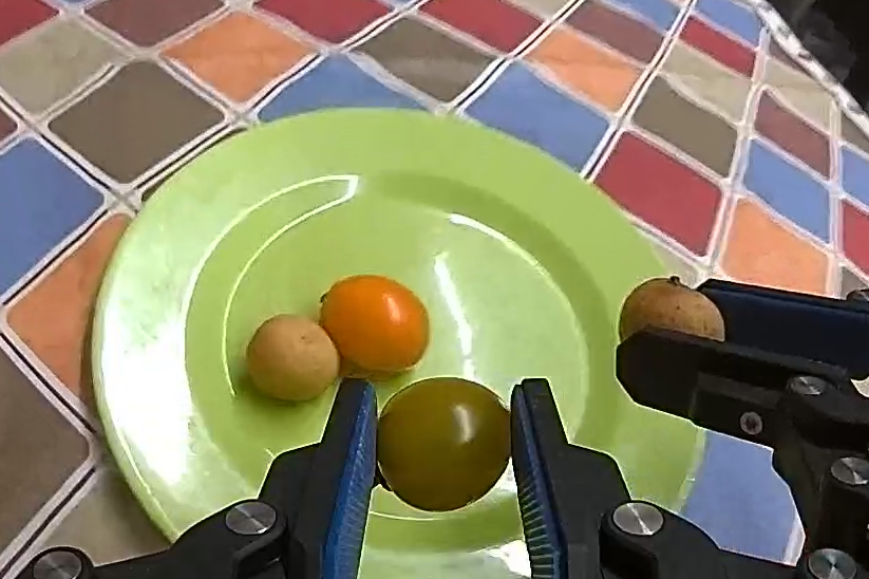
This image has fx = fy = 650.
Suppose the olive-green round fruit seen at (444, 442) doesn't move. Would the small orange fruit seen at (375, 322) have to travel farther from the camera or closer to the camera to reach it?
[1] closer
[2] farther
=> 1
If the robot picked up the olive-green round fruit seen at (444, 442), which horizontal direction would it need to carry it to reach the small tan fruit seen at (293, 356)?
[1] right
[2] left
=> 2
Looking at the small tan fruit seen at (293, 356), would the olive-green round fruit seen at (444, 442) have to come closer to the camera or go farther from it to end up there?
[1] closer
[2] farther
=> 2
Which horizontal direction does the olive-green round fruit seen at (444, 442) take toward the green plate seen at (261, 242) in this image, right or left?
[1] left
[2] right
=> 1
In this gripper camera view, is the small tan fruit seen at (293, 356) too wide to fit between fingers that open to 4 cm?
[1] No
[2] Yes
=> 1
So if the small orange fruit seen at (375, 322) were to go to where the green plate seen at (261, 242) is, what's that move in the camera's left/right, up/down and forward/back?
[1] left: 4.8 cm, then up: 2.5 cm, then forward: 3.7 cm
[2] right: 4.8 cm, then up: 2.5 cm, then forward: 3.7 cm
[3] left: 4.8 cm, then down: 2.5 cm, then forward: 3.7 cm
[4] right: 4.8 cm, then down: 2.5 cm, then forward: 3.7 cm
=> 1
